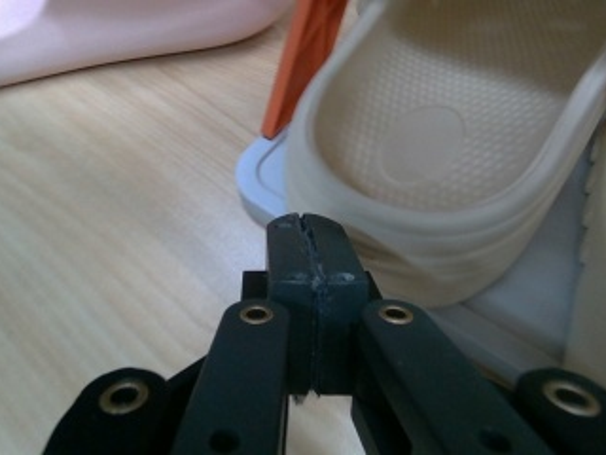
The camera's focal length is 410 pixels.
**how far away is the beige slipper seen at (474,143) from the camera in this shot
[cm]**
It's 13.8 centimetres away.

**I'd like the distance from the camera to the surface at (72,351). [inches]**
Roughly 6.1 inches.

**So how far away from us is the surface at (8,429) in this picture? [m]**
0.141 metres or so.

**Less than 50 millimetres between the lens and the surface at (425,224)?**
no

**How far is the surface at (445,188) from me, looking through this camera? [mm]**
I'd say 130 millimetres.

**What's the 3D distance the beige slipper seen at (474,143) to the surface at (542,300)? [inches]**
approx 2.3 inches

